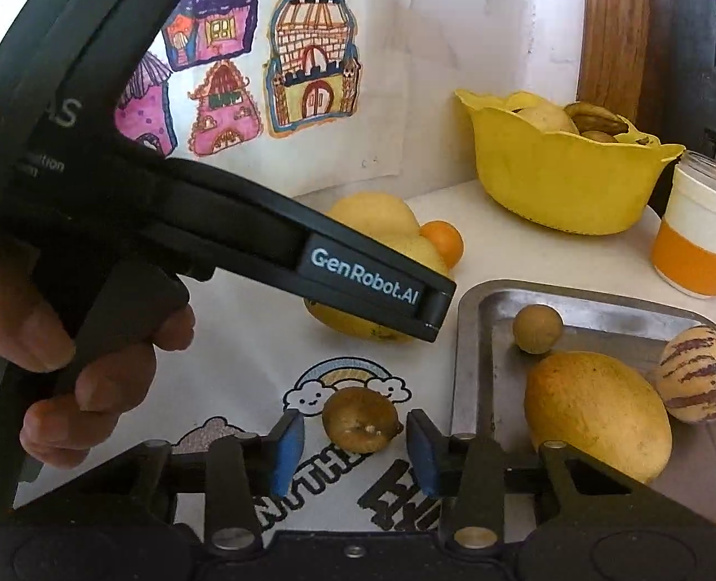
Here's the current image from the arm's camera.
From where this photo was taken, how far away is the surface at (183,373)? In centimeters, please. Number only. 19.0
Give the depth of the surface at (424,31) relative to the camera. In centimeters, please. Number only. 30.5
i need the depth for the surface at (218,204)
In centimeters, please. Number only. 8.3
Which is the more faraway one, the surface at (564,43) or the surface at (86,218)? surface at (564,43)
